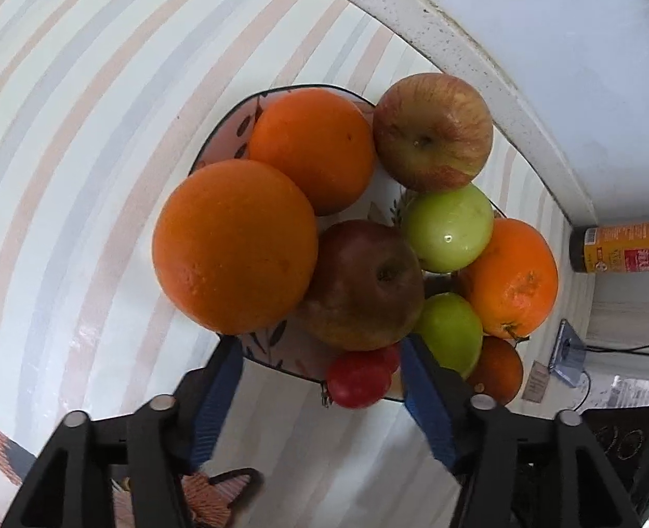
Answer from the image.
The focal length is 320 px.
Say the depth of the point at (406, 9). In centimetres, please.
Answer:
It's 19.1 cm away.
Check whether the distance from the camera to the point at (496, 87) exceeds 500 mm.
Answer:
no
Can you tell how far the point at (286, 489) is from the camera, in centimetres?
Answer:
Estimated at 17.7 cm.
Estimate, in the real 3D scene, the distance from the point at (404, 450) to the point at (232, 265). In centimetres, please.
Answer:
About 21.7 cm, straight-line.
